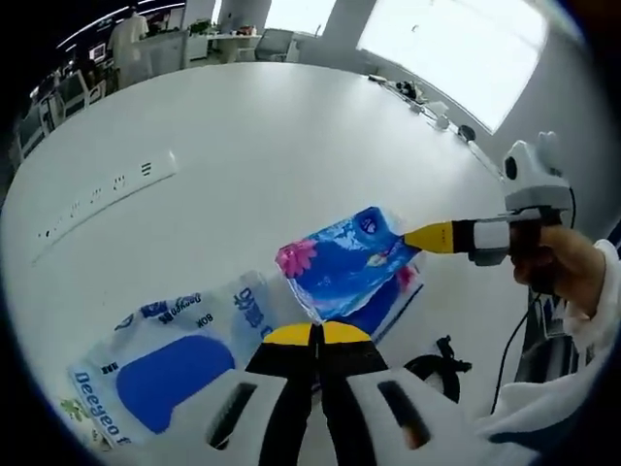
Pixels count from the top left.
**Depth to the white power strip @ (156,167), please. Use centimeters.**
Roughly 18.9 centimeters

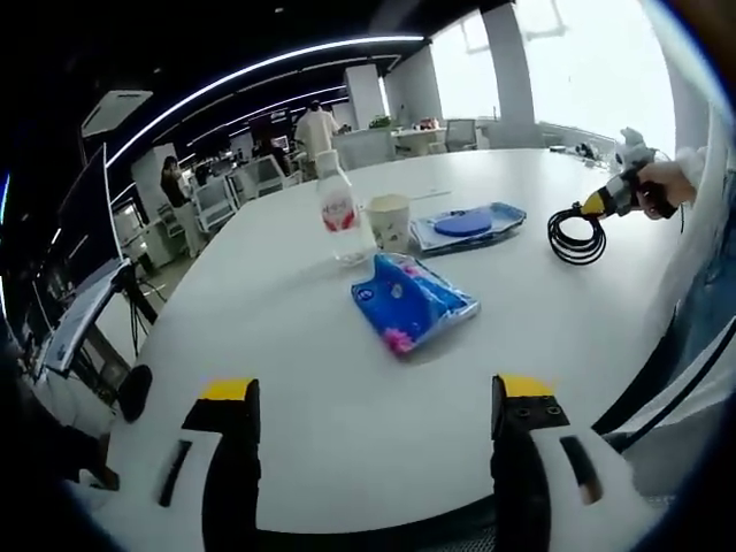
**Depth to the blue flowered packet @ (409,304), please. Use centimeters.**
Roughly 26.5 centimeters

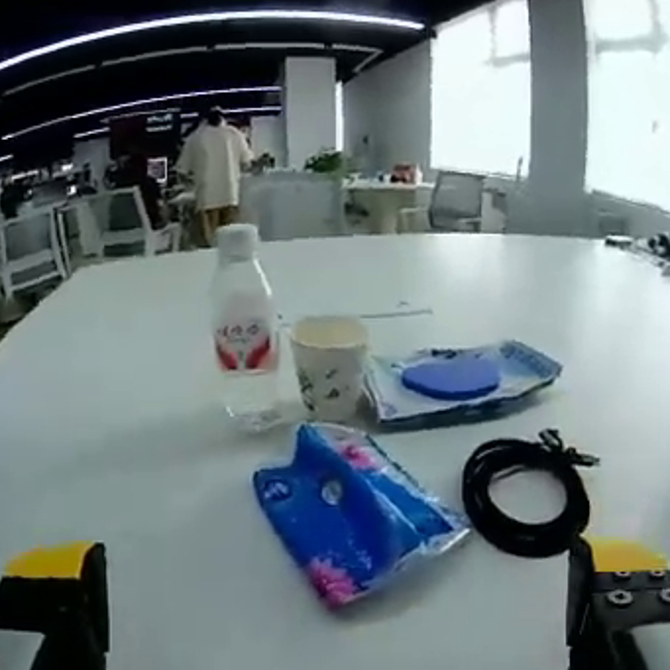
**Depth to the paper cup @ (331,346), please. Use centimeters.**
Roughly 32.9 centimeters

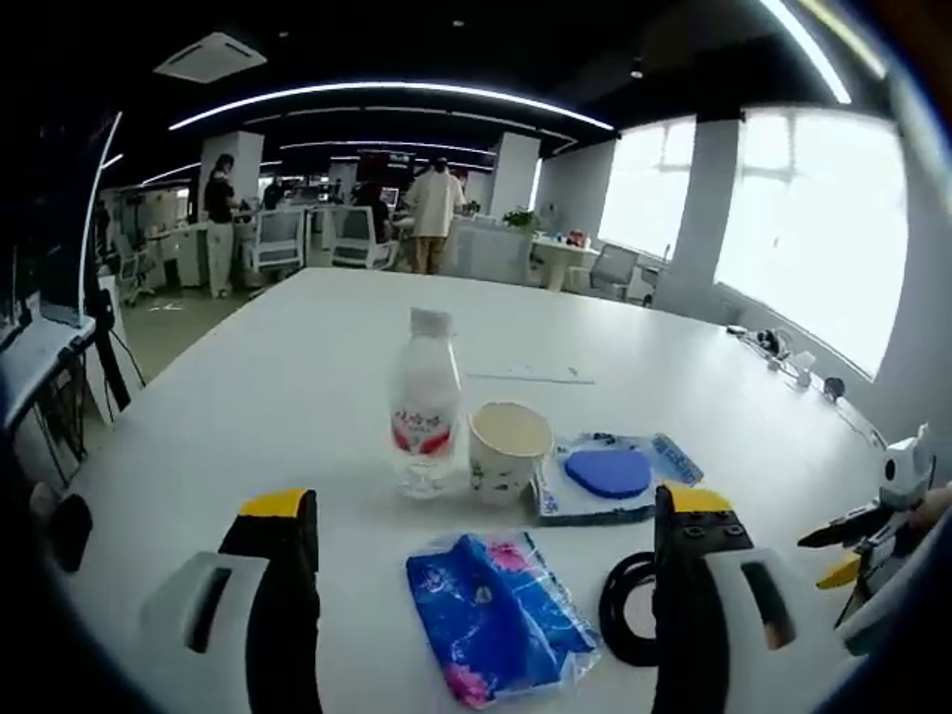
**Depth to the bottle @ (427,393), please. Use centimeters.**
Roughly 21.2 centimeters

